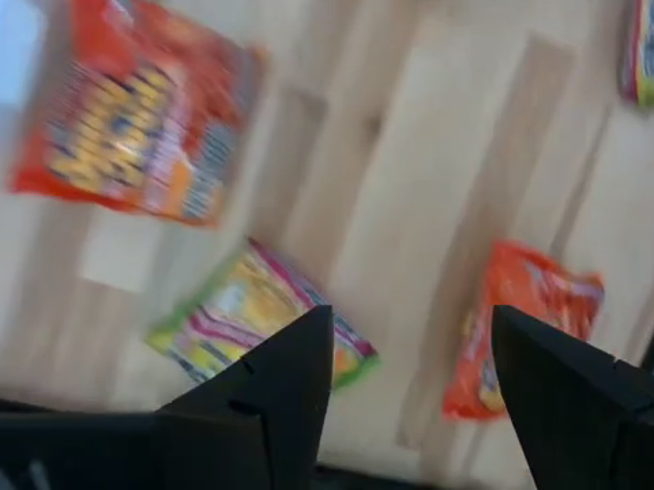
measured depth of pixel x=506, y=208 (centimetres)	36.7
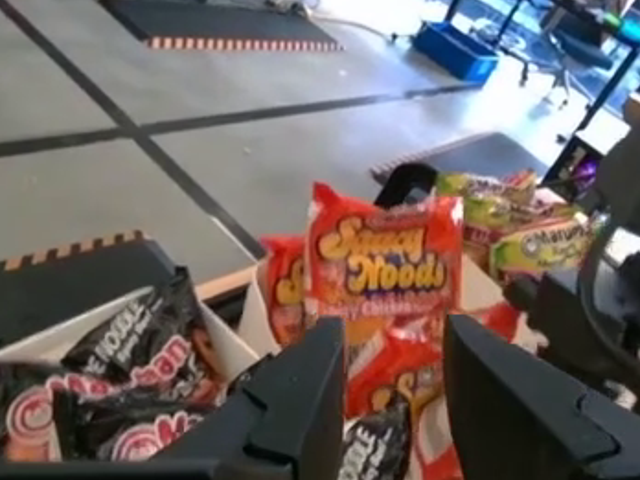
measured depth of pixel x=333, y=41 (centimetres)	390.9
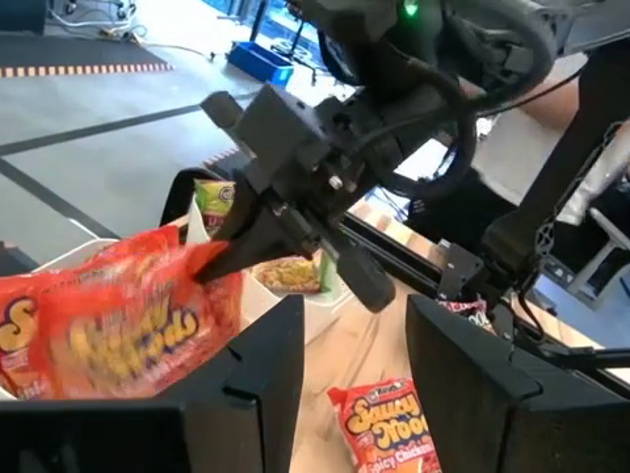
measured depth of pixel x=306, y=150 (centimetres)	22.8
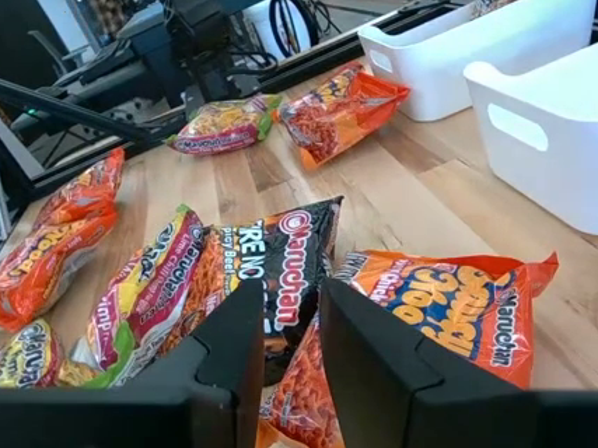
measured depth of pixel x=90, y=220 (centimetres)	48.3
